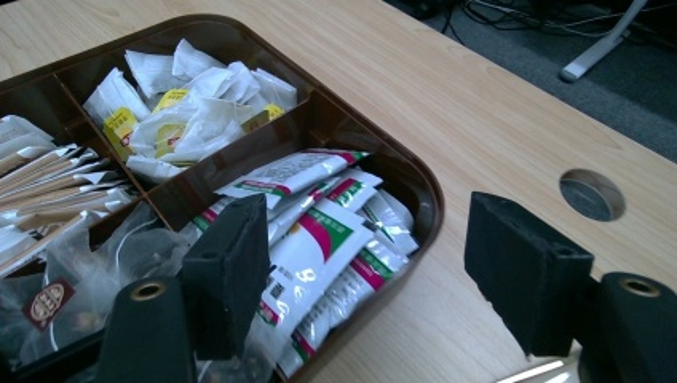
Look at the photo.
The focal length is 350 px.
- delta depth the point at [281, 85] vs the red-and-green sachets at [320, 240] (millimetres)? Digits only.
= 66
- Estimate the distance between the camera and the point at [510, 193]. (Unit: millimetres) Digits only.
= 267
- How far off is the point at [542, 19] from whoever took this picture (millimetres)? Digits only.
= 1501
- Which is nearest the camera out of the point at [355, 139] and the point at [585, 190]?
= point at [355, 139]
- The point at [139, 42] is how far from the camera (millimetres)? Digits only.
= 255
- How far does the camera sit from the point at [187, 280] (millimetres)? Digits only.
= 67
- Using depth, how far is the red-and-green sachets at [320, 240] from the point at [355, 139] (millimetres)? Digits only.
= 78
